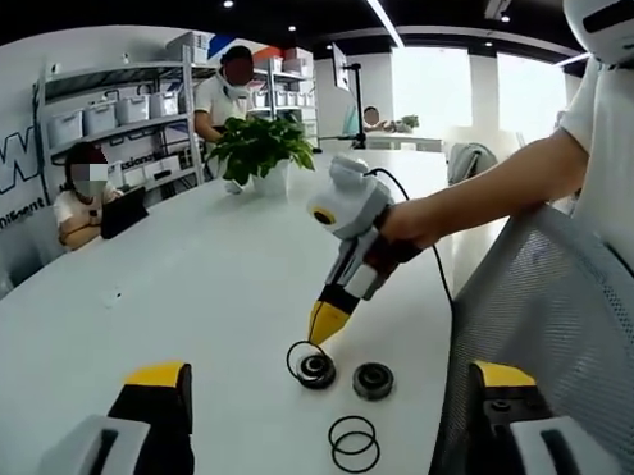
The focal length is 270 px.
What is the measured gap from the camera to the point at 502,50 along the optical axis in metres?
3.61

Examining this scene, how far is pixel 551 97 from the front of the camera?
349.6 centimetres

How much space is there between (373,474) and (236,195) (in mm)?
1006

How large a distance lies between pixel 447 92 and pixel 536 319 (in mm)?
5931

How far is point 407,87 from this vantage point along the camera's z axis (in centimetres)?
489.7

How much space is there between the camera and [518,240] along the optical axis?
27.4 centimetres

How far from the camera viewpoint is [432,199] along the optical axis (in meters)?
0.29

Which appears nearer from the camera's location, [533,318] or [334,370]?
[533,318]

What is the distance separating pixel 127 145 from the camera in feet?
7.21

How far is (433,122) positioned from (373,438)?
19.401 ft

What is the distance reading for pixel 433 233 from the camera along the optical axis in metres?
0.29

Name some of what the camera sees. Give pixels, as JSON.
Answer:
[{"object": "rubber ring", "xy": [299, 356]}]

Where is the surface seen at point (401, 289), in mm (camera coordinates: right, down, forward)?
(133, 83, 407)

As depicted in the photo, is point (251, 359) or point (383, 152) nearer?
point (251, 359)

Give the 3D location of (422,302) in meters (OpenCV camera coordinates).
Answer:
(0.155, 0.097, 0.374)

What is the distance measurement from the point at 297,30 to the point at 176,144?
11.476 feet

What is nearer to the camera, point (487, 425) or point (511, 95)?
point (487, 425)

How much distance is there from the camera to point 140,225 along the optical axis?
0.85m
